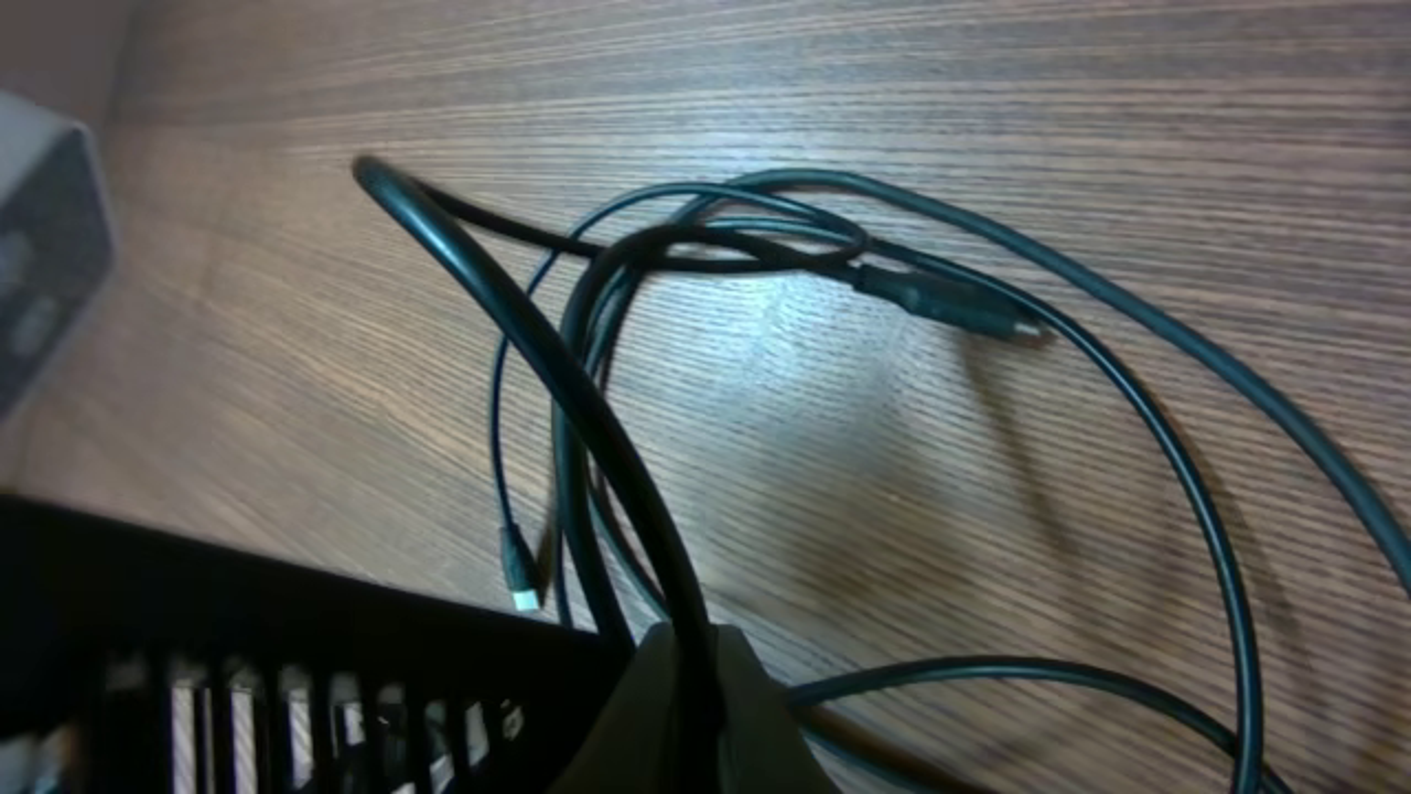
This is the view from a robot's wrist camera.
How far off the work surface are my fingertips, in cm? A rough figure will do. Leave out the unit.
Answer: 8
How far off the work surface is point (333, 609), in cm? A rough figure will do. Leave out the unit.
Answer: 12
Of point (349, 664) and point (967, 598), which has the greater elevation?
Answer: point (349, 664)
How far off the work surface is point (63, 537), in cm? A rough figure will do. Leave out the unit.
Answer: 14
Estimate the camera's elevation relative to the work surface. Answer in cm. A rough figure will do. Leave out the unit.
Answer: 17
